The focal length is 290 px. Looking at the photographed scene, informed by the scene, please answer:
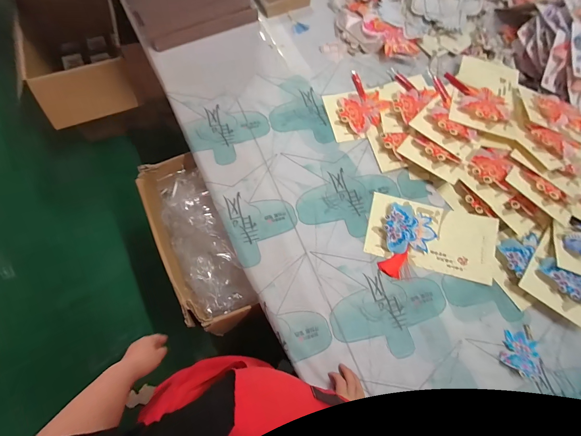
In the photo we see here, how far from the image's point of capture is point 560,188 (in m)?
0.708

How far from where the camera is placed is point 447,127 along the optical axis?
773 mm

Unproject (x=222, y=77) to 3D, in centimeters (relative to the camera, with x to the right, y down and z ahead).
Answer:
(-21.7, -44.6, 90.7)

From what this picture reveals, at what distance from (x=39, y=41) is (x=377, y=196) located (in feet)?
5.727

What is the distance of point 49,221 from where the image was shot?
1383mm

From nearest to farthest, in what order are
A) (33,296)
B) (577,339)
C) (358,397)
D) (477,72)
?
(358,397)
(577,339)
(477,72)
(33,296)

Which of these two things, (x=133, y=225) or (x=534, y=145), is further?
(x=133, y=225)

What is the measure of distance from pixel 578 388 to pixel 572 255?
300 millimetres

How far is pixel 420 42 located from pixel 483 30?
0.856 feet

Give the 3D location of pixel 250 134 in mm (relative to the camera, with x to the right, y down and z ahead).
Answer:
(-116, -245, 834)

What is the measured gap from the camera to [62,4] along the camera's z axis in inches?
54.20

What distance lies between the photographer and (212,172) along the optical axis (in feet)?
2.578

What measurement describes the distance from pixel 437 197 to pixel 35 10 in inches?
74.20

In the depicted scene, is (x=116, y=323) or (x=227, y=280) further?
(x=116, y=323)

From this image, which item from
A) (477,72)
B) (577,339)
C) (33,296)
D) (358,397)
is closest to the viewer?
(358,397)

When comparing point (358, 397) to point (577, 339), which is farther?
point (577, 339)

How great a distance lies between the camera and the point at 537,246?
2.364 feet

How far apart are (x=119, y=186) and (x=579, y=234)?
1.800 metres

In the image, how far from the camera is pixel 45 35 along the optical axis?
1.386 m

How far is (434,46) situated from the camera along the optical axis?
991 millimetres

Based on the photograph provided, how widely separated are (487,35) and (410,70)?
1.112 feet

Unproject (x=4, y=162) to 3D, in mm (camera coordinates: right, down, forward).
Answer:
(-1325, -256, 1325)

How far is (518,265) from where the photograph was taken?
70.4 centimetres
